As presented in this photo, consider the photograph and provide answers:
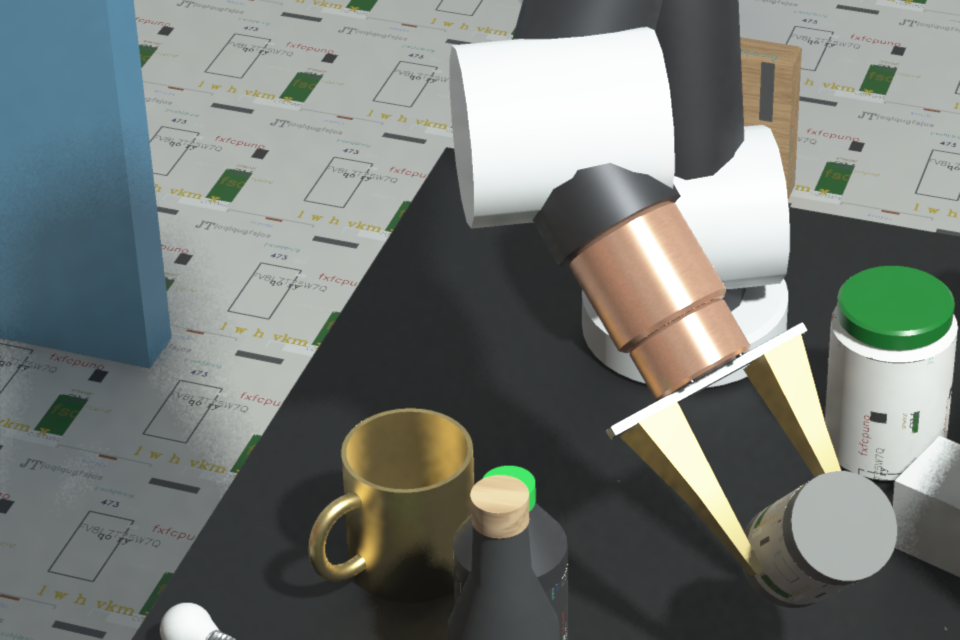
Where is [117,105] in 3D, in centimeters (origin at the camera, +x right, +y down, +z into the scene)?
(-38.4, -22.7, 303.6)

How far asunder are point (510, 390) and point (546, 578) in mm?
312

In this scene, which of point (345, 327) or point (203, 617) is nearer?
point (203, 617)

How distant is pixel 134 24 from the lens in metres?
3.04

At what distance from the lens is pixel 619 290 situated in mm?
1620

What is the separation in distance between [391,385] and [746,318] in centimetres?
24.2

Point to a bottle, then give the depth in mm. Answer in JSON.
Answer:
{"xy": [821, 539], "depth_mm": 1564}

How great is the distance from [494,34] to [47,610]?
1202 mm

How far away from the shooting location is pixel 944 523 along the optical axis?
5.707 ft

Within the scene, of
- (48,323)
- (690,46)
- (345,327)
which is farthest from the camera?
(48,323)

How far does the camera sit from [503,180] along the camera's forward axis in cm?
161.4

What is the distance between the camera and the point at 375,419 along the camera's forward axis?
1.75 meters

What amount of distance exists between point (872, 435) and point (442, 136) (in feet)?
6.13

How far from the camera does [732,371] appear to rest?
164.1 centimetres

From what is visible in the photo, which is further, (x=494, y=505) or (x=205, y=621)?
(x=205, y=621)

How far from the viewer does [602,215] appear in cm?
161.4

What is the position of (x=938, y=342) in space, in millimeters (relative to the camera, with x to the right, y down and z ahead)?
(284, 14, 1772)

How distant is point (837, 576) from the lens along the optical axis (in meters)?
1.56
